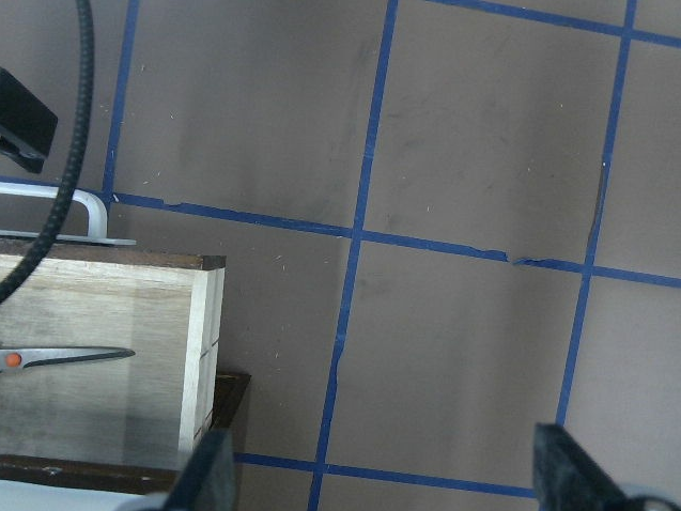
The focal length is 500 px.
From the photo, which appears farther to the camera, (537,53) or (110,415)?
(537,53)

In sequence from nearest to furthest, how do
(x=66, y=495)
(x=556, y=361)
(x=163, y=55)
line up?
(x=66, y=495), (x=163, y=55), (x=556, y=361)

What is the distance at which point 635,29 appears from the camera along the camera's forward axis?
493 millimetres

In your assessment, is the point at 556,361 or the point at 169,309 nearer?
the point at 169,309

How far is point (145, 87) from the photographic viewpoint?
1.556 ft

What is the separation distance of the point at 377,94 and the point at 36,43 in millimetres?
327

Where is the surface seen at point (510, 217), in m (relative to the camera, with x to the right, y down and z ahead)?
(0.171, -0.038, 0.499)

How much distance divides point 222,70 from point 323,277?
0.729ft

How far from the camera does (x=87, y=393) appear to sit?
0.364 metres

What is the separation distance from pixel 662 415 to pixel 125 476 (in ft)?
1.701

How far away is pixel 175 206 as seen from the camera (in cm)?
48.3

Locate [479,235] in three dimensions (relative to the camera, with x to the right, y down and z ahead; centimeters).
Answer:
(13.9, -2.0, 49.8)

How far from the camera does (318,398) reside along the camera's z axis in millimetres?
500

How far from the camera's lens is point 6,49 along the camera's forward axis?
465 millimetres

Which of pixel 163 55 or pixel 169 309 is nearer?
pixel 169 309

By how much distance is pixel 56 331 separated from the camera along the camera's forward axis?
0.365 meters

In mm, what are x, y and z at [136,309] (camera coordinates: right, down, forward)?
(-152, 40, 370)

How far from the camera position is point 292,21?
477 millimetres

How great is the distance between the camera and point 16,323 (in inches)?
14.31

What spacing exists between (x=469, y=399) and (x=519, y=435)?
0.066 m

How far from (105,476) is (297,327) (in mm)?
221

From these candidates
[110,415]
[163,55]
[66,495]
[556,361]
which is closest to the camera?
[66,495]
